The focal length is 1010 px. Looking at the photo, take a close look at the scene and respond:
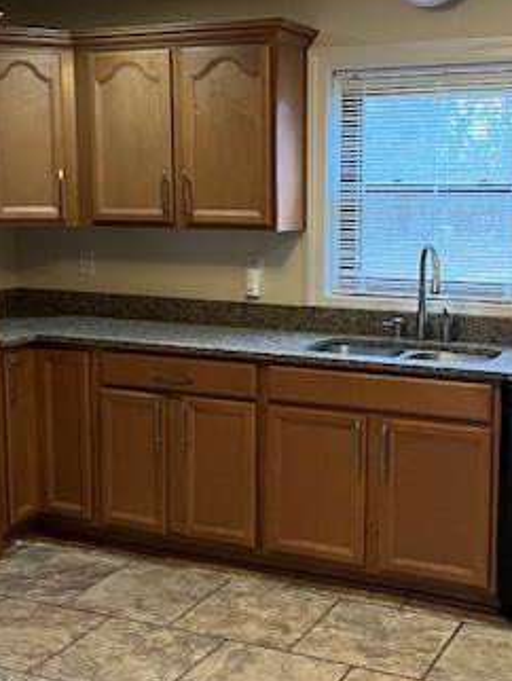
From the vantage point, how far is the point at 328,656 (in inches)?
130

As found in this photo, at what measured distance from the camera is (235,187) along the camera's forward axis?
4119 mm

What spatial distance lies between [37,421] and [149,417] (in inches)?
21.3

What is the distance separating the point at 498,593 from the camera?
3573 mm

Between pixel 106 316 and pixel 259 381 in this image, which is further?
pixel 106 316

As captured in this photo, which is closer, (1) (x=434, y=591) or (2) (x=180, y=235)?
(1) (x=434, y=591)

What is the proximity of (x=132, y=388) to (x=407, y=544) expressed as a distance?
49.9 inches

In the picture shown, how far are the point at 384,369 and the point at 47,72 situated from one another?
194cm

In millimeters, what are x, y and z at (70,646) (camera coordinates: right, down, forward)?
(-612, 1014, 3415)

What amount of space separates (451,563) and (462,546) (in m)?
0.08

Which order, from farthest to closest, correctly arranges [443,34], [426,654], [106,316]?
[106,316] → [443,34] → [426,654]

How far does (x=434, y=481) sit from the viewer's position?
11.9 ft

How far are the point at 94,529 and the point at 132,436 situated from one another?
1.61ft

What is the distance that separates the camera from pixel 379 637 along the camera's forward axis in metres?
3.45

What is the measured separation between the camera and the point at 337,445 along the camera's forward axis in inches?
148

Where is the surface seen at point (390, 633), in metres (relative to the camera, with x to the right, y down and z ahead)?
(0.46, 1.01, 3.49)

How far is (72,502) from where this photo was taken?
435cm

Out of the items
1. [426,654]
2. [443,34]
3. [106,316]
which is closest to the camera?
[426,654]

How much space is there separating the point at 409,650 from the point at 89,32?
2778 millimetres

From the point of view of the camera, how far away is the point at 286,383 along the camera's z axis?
3.82 metres

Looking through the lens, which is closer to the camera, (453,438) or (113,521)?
(453,438)

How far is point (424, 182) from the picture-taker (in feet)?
13.6

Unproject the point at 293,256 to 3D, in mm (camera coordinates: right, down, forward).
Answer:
(162, -364, 4392)
